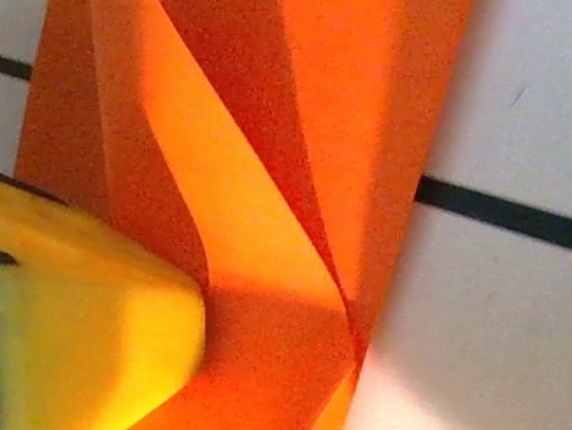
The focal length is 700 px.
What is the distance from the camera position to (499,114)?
3.87 inches

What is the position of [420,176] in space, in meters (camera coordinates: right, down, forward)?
(0.019, -0.005, 0.102)

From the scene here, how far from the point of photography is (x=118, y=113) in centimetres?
12.5

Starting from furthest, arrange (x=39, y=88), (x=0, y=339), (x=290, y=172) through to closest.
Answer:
(x=39, y=88) > (x=290, y=172) > (x=0, y=339)

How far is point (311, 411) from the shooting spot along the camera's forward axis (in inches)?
4.18

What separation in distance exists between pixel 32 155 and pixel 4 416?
77 millimetres

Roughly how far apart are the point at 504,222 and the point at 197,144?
5.0 cm

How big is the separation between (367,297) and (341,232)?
0.011 meters

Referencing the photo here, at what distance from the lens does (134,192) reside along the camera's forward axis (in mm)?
125

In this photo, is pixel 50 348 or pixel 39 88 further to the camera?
pixel 39 88

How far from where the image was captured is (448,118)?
10.2 cm

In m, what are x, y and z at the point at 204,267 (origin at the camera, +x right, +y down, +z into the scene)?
(-0.014, 0.009, 0.118)

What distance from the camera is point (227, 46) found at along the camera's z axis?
0.397 ft

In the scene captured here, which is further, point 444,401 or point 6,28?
point 6,28

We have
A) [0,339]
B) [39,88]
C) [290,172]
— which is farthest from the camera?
[39,88]

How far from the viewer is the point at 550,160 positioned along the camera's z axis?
0.310 ft

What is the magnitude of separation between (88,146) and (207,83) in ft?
0.128

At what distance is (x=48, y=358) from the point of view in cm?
8.9

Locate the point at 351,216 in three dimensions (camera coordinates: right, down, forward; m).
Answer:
(0.010, 0.000, 0.106)

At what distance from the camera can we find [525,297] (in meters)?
0.094

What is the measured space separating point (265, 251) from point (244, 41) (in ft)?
0.117

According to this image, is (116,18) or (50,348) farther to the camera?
(116,18)
